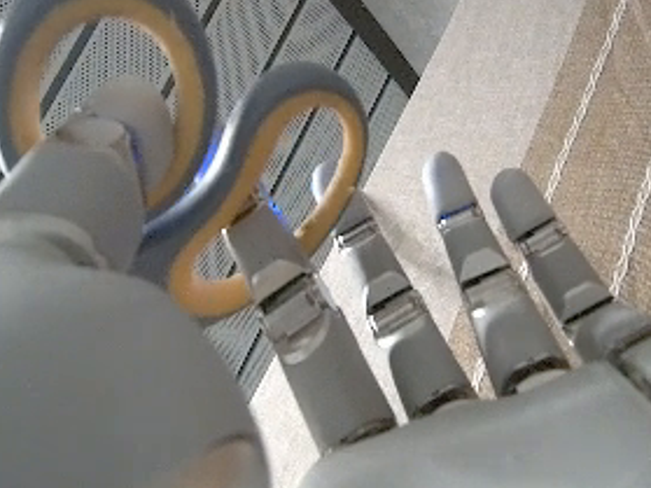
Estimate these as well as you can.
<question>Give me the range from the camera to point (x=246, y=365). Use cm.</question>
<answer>141.1 cm</answer>
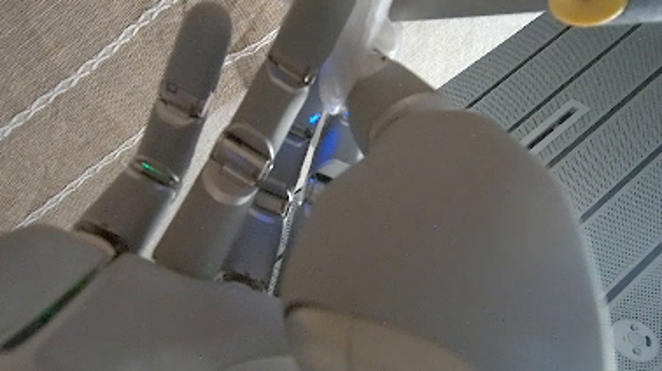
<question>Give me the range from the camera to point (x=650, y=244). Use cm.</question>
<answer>128.3 cm</answer>
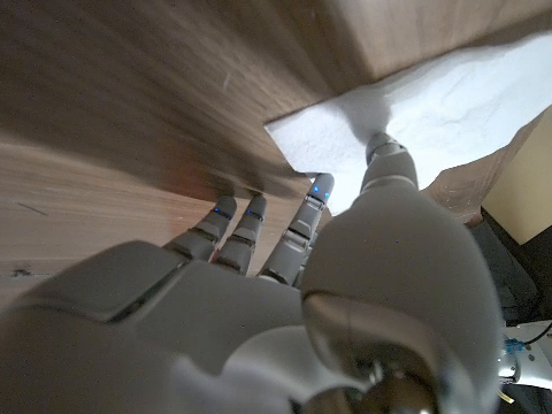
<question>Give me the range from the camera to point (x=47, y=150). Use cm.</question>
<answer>9.1 cm</answer>
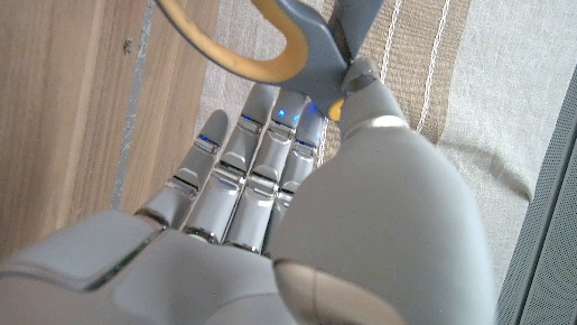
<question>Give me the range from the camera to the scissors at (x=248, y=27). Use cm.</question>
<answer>57.0 cm</answer>
